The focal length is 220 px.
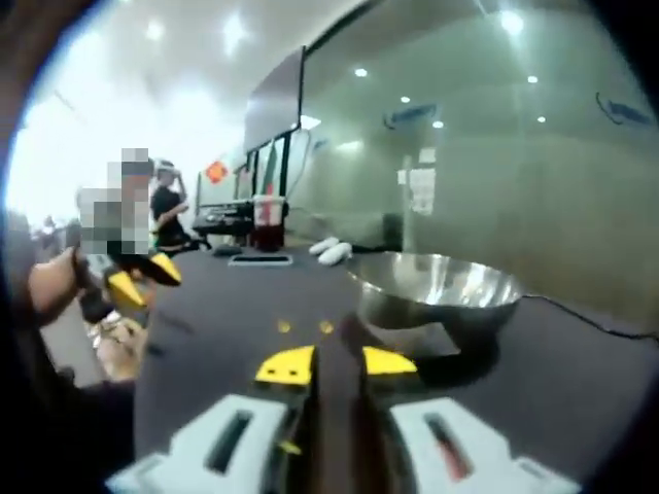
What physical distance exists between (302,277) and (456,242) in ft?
1.492

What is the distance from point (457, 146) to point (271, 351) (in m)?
0.682

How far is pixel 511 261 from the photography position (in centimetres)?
43.3

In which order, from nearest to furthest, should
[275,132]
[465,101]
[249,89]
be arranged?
[465,101] < [275,132] < [249,89]

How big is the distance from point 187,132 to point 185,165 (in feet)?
1.946

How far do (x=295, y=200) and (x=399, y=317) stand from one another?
1415mm

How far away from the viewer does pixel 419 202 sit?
683 millimetres

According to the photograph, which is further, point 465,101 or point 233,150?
point 233,150

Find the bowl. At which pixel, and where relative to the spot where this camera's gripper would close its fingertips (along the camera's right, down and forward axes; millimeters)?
(437,288), offset (119, -3, 136)

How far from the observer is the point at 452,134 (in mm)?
532

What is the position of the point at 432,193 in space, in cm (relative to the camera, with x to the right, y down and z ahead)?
(30.3, -17.7, 63.2)

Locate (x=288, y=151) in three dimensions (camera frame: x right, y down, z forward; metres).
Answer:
(-0.230, -0.451, 0.912)

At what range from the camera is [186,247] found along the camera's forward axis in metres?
1.627

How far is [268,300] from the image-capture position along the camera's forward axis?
12.87 inches

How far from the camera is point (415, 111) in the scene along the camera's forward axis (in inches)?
24.57

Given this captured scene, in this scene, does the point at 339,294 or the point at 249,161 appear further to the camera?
the point at 249,161

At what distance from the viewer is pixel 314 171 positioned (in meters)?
1.230

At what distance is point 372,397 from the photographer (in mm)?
64

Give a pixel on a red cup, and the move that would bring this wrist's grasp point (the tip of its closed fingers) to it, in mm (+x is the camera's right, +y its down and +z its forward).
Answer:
[268,221], offset (-234, -142, 530)
